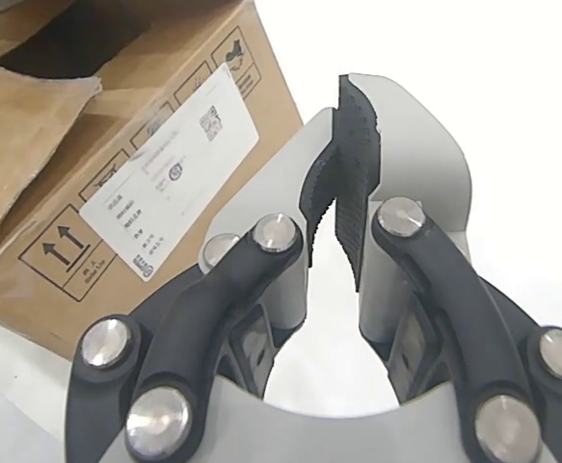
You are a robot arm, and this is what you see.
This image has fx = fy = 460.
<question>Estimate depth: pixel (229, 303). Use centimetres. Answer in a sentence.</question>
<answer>In this image, the depth of pixel (229, 303) is roughly 8.1 centimetres.</answer>
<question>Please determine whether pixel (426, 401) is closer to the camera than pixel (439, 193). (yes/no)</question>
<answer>yes</answer>
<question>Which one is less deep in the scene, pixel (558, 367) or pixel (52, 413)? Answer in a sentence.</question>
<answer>When pixel (558, 367) and pixel (52, 413) are compared by distance to the camera, the closer is pixel (558, 367).</answer>
